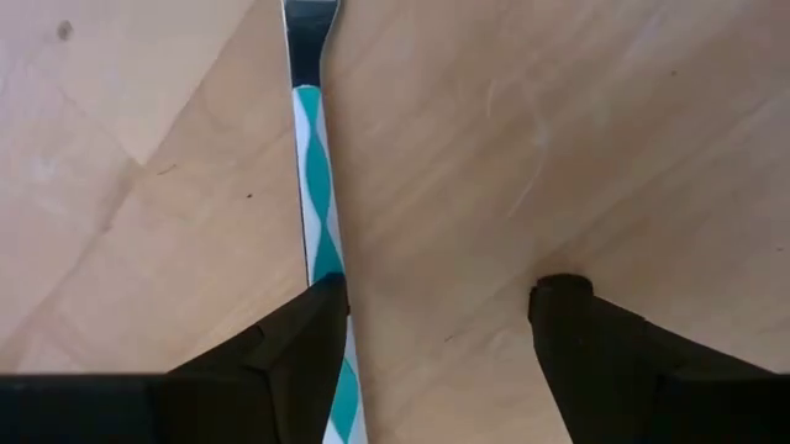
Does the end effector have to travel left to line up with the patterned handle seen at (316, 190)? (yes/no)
yes
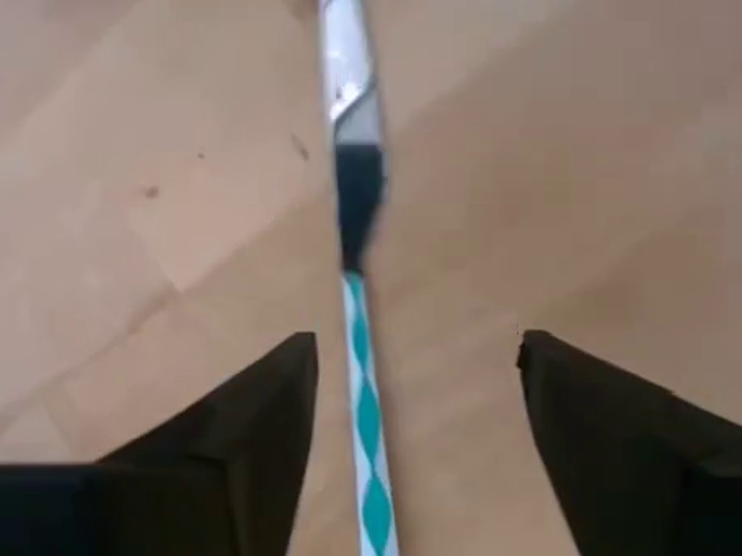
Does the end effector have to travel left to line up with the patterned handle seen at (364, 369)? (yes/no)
yes
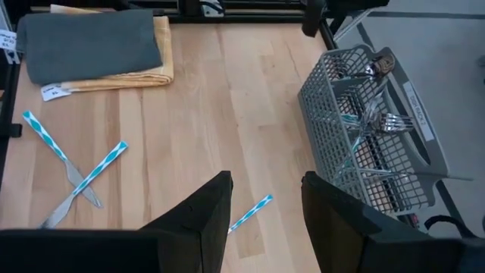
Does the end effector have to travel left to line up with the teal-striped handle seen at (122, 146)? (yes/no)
yes
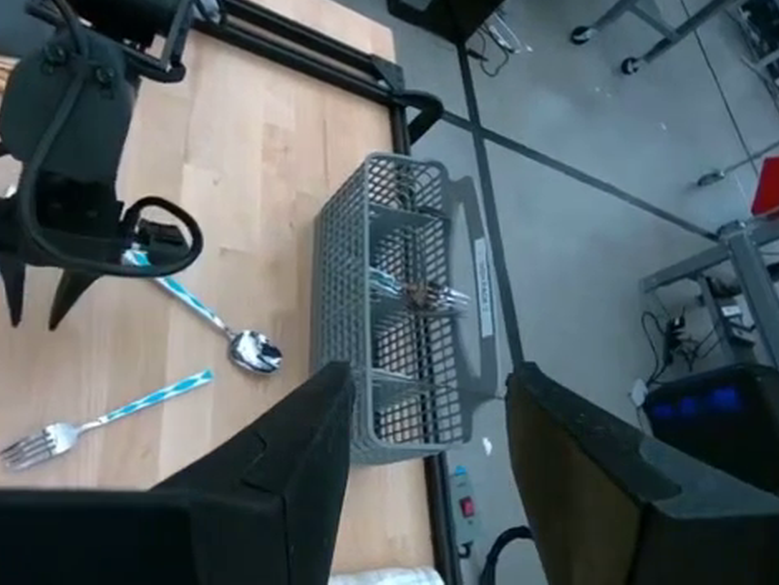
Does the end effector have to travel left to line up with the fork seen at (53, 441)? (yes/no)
yes
